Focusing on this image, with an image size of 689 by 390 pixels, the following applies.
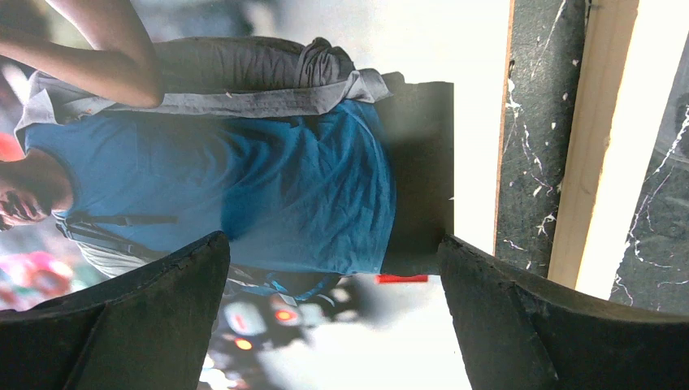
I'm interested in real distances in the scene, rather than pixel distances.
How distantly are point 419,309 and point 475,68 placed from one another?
11.4 centimetres

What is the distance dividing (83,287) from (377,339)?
14.9 cm

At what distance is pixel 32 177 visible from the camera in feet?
0.45

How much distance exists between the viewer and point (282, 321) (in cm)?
18.0

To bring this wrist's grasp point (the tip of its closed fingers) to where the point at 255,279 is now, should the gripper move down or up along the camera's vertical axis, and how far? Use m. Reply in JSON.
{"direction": "down", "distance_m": 0.020}

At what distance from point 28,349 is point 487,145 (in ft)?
0.43

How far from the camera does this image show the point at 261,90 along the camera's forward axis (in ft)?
0.39

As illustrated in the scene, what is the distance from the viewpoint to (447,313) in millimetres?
174

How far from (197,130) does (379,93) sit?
0.07 m

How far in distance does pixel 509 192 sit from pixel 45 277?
214 mm

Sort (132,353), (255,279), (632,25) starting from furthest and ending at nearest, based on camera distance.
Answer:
(255,279)
(632,25)
(132,353)

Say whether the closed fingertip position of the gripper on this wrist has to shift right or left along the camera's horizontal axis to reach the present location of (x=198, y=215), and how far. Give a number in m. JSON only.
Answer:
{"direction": "left", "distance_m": 0.056}

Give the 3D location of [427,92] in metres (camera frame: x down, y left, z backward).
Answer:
(-0.036, -0.030, -0.117)

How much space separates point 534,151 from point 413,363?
5.19 inches

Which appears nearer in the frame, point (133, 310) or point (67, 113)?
point (133, 310)

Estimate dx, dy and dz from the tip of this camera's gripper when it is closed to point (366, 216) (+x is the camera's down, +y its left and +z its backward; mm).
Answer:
(-10, -14, 5)

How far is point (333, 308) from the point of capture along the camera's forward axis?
0.17 metres

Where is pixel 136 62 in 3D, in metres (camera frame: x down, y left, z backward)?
(-0.045, 0.066, -0.114)

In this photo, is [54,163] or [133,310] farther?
[54,163]

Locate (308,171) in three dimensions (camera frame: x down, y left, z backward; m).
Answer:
(-0.010, 0.011, -0.134)

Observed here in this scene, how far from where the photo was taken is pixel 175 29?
0.11m

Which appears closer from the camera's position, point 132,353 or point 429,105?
point 132,353

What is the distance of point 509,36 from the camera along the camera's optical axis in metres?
0.11

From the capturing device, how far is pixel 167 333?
0.10 meters

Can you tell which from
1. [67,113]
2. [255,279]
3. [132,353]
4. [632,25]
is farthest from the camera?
[255,279]

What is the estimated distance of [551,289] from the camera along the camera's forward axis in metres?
0.09

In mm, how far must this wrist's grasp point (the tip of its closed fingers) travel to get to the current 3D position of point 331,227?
6
